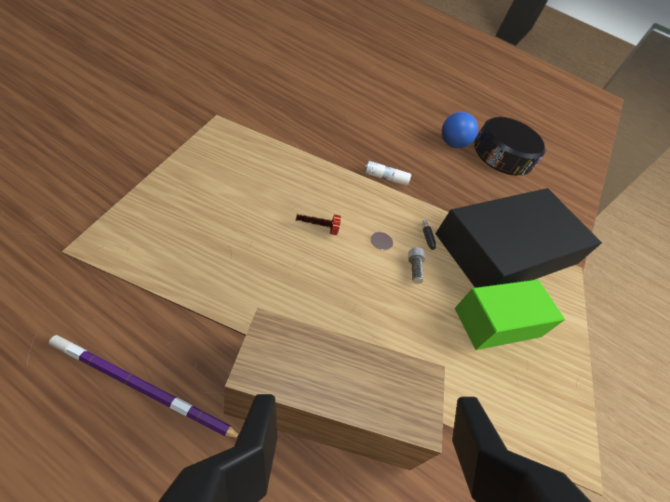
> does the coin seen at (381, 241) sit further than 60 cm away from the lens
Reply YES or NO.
NO
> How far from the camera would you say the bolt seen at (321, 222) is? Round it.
Approx. 38 cm
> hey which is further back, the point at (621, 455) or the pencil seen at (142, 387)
The point at (621, 455)
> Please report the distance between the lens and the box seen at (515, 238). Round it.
Approx. 38 cm
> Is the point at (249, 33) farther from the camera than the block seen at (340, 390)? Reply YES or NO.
YES
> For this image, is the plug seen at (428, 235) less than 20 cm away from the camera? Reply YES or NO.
NO
